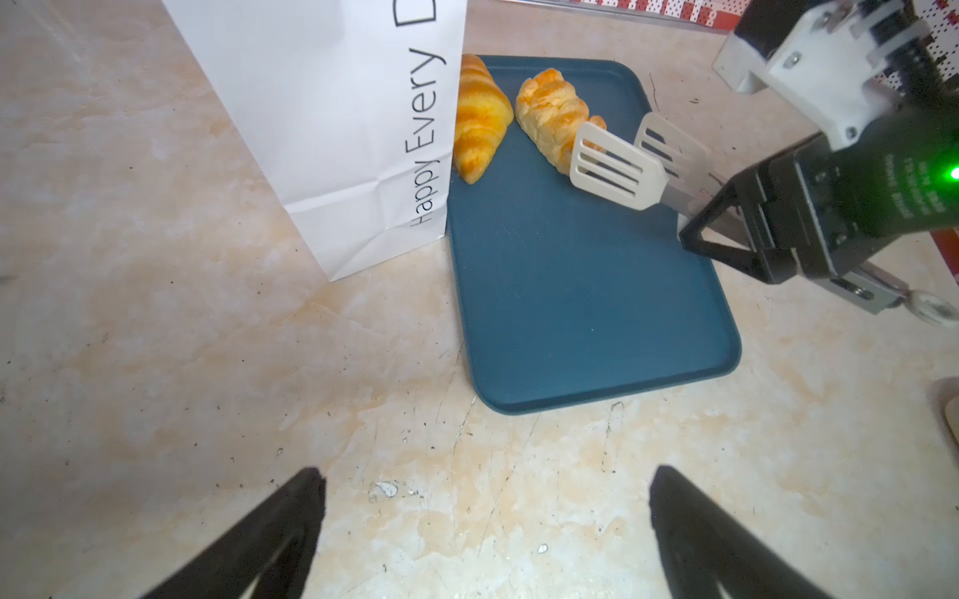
Input: In the tool frame, what's the up-or-down component of the offset to the white paper bag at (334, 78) from the tool axis in inches?
Output: up by 4.0
Input: Estimate the left/right move needed to align the gripper with the tray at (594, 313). Use inches.
Output: right by 4.2
Input: Which way is the white paper bag from the fingertips, left or right, and how far in inches?
Output: left by 2.6
Input: how much further does the gripper need to advance to be level with the tray
Use inches. Digits only.
Output: 8.6
Input: distance from camera to the white paper bag in inches? Digits only.
Output: 5.9
